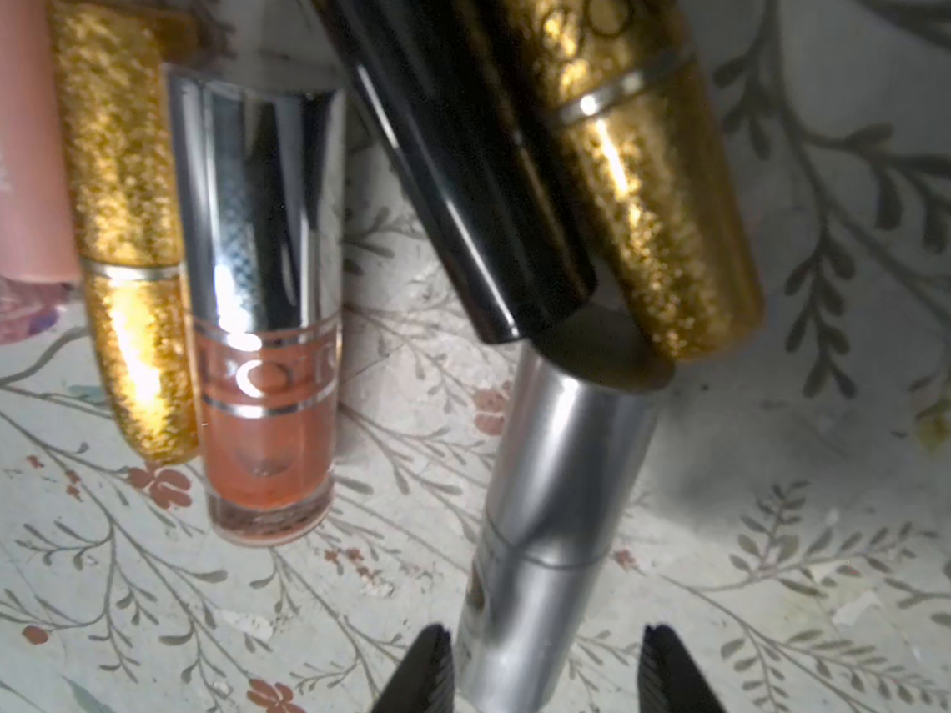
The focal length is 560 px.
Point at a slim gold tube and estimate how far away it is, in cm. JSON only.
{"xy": [113, 39], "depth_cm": 7.3}
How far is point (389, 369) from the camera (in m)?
0.106
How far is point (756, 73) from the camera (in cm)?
7.5
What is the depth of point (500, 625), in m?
0.098
